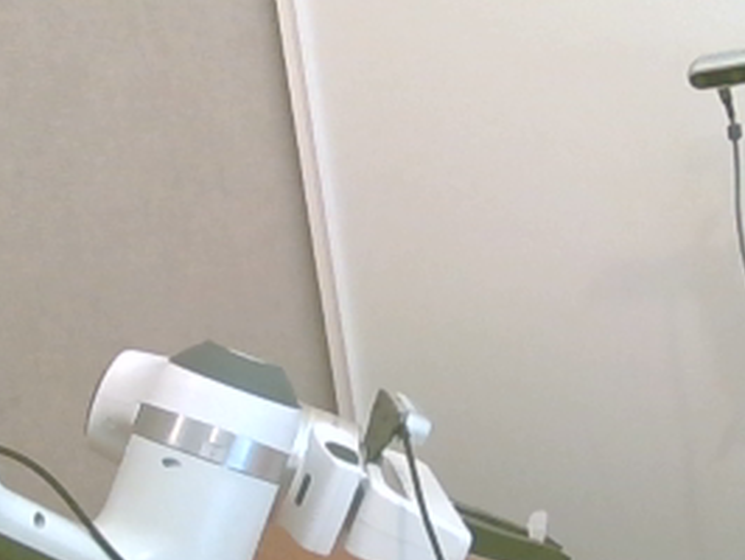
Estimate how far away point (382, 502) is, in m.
0.704
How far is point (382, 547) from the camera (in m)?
0.706
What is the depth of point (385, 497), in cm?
70.4
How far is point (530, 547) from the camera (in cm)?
80.3
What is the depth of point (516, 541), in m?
0.799
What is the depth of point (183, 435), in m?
0.645
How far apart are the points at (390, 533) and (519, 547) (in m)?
0.134
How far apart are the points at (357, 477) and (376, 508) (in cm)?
2.3
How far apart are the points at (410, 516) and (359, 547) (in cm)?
3.8
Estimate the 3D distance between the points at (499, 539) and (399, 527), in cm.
11.7
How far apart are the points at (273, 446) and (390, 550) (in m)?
0.106
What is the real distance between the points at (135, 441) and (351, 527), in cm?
14.7
